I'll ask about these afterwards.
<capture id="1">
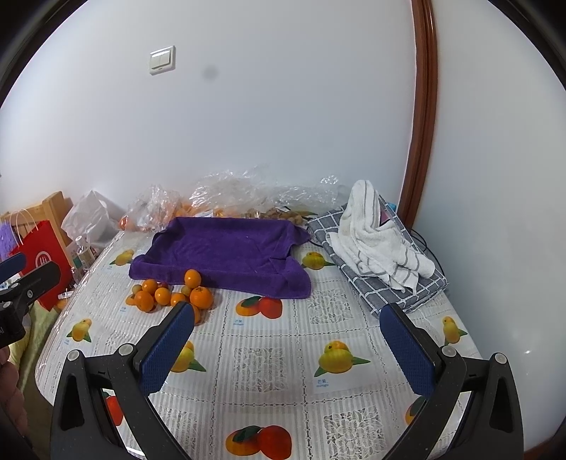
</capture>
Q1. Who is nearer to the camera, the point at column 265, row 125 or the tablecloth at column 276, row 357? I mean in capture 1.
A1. tablecloth at column 276, row 357

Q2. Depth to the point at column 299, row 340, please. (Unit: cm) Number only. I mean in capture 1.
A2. 32.0

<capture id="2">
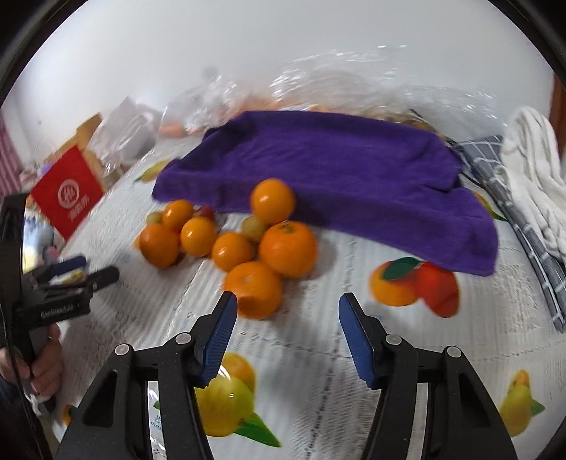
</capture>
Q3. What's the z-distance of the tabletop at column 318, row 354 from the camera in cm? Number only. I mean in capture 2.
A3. 12.5

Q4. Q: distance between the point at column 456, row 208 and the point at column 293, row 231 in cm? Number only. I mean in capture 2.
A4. 16.8

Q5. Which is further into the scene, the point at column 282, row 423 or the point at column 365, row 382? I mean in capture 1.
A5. point at column 365, row 382

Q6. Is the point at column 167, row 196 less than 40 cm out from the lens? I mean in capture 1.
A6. No

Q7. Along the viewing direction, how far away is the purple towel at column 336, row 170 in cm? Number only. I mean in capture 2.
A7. 24.3

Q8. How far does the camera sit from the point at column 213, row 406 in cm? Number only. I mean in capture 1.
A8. 21.6

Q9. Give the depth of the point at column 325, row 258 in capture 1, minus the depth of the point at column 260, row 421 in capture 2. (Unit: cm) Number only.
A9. 39.8

